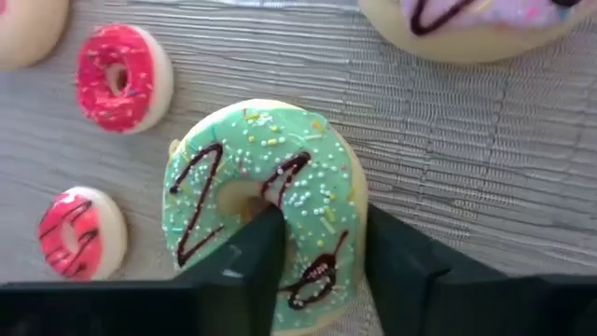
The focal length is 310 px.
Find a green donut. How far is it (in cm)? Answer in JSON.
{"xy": [264, 150], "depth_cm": 9.5}
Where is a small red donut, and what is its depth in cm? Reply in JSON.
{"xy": [125, 82], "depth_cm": 14.7}
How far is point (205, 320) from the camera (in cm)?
3.5
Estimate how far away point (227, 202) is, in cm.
10.1
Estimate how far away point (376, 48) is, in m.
0.12
